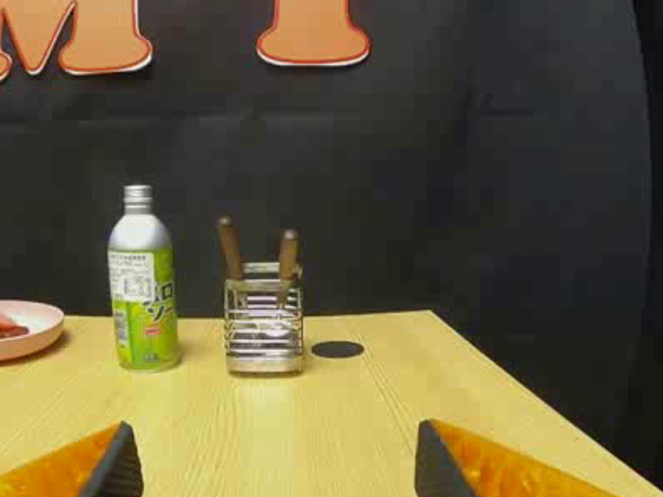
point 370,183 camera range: 77.7 centimeters
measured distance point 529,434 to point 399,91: 58.7 centimeters
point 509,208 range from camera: 78.8 centimeters
